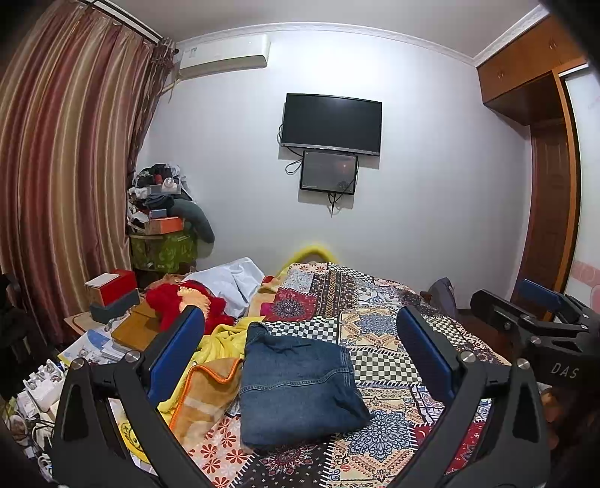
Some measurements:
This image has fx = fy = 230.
<question>Guess how far the point at (369, 169) is from the lens. [metres] Just the number.</question>
<answer>1.64</answer>
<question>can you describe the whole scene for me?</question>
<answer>it's a cluttered bedroom with a patterned cover over the bed and some folded denim lying on top. striped curtains hang on the left beside piles of boxes and other stuff, and there's brown woodwork on the right. black gripper arms with blue pads reach in from the bottom of the view.</answer>
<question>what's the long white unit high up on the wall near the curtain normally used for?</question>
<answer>it's an air conditioner, used for cooling or heating the room.</answer>
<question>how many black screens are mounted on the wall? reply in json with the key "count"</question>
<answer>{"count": 2}</answer>
<question>Is the patchwork bedspread at (379, 327) set back farther from the camera than the white cloth at (233, 282)?</question>
<answer>no</answer>
<question>what depth is the point at (450, 185) at
[metres] Just the number.</question>
<answer>1.57</answer>
